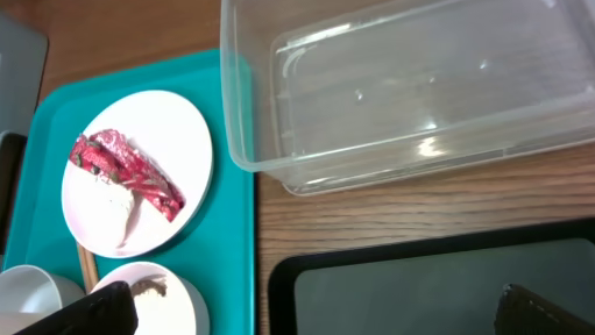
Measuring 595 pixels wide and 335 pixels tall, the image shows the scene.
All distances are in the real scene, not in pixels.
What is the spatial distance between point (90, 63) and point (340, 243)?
42.2 centimetres

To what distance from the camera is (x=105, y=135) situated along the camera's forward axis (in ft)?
1.36

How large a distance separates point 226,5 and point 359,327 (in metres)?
0.30

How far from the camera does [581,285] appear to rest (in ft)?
0.90

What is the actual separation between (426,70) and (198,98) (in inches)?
9.96

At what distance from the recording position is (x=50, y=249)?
0.44 meters

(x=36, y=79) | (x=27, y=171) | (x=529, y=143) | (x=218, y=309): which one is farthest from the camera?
(x=36, y=79)

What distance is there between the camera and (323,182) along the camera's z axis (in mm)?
358

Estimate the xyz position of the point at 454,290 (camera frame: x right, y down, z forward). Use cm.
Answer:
(12.7, 9.9, 29.8)

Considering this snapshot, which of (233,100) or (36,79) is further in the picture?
(36,79)

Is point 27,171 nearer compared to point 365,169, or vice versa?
point 365,169

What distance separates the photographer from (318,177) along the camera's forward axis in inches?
13.44

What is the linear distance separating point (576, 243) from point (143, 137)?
0.43m

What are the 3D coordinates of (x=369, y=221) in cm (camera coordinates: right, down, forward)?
(6.6, 4.9, 34.1)

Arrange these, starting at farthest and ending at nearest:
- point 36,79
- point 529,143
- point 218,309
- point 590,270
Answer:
point 36,79 → point 218,309 → point 529,143 → point 590,270

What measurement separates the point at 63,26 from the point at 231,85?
0.41m

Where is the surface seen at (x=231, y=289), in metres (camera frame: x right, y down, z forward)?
(-0.062, 0.115, 0.360)

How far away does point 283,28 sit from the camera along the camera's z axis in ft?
1.30

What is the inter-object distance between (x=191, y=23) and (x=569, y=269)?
479mm

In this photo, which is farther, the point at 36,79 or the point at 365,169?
the point at 36,79

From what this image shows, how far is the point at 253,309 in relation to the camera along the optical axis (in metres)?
0.34

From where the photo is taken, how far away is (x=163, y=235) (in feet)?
1.27

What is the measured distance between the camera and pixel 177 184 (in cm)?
40.5
